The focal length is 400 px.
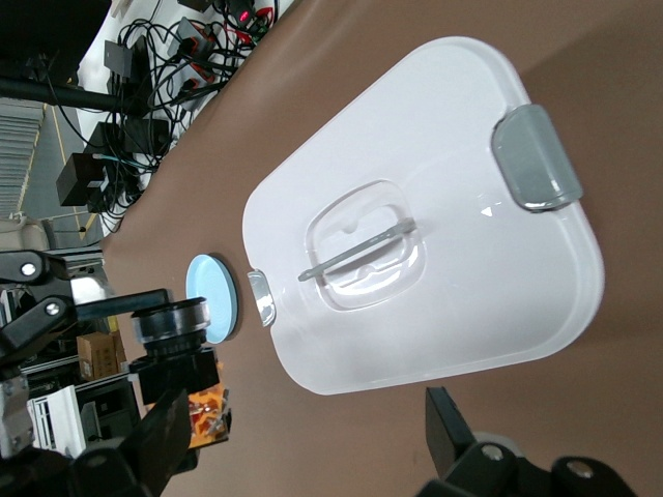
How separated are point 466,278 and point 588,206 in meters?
0.166

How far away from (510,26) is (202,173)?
0.620 meters

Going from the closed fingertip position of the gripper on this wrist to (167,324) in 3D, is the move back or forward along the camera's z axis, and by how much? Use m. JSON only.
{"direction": "forward", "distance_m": 0.059}

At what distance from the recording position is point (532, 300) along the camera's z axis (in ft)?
0.832

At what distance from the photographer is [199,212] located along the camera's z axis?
843mm

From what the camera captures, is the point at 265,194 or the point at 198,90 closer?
the point at 265,194

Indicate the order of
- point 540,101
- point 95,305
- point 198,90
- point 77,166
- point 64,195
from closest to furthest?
point 95,305 < point 540,101 < point 198,90 < point 77,166 < point 64,195

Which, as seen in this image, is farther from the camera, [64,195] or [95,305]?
[64,195]

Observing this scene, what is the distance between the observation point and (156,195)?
3.222 ft

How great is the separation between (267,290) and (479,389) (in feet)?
0.861

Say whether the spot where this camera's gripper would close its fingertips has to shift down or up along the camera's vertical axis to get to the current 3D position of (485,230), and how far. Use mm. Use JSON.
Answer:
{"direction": "up", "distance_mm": 73}

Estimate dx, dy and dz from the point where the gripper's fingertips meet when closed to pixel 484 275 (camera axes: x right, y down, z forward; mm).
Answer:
(114, -42, 111)

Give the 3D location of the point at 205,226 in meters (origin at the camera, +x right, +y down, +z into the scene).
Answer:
(-0.267, -0.050, 0.833)

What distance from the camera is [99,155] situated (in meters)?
1.069

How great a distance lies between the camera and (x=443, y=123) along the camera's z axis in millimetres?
283

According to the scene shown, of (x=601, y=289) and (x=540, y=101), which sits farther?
(x=540, y=101)

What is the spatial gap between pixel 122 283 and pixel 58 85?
57.0 centimetres

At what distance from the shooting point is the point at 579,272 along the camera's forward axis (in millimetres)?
235

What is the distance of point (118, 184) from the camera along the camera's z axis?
1100mm

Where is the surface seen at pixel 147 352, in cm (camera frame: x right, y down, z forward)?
(-10.6, 5.8, 22.7)

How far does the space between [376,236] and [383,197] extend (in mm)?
33

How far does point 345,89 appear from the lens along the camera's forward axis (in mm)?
538

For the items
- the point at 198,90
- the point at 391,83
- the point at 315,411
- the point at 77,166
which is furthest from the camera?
the point at 77,166

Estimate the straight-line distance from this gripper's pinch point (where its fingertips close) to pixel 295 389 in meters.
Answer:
0.548

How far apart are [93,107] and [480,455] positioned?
1.139 metres

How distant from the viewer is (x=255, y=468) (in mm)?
797

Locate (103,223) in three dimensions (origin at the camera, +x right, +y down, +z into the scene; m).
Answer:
(-0.743, -0.087, 1.282)
